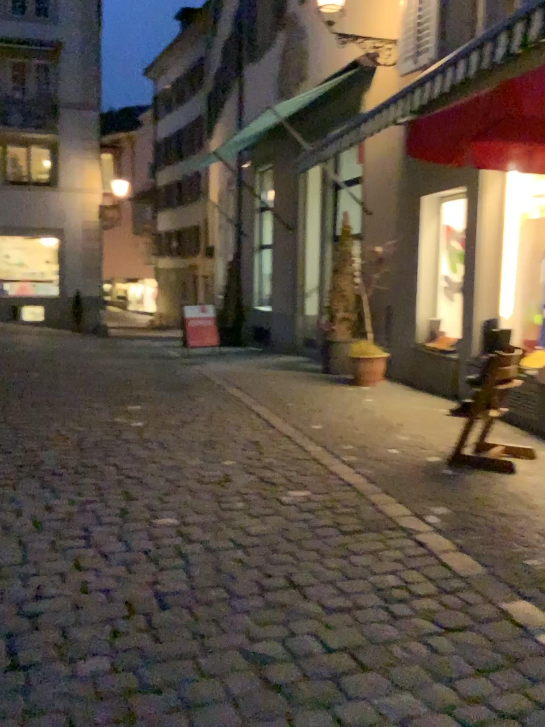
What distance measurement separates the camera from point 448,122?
9.33 feet

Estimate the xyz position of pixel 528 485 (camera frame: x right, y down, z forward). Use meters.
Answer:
(1.53, 0.72, 4.24)

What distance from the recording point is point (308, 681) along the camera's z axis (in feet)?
7.49

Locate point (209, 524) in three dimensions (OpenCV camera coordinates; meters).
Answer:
(-0.32, 0.82, 3.67)

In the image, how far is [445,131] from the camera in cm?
287

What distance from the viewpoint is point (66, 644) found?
2.49 metres

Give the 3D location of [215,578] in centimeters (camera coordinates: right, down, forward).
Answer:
(-24, 90, 303)

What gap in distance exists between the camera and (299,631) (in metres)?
2.60

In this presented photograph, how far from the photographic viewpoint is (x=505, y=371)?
468cm

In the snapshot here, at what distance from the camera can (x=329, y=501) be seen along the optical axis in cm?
408

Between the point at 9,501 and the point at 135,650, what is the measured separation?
5.78 ft

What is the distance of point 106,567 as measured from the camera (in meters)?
3.10

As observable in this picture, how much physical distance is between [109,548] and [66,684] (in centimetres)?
108

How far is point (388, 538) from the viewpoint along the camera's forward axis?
352 centimetres

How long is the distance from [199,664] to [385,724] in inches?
25.0

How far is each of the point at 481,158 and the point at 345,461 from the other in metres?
2.19

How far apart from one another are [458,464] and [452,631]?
215cm
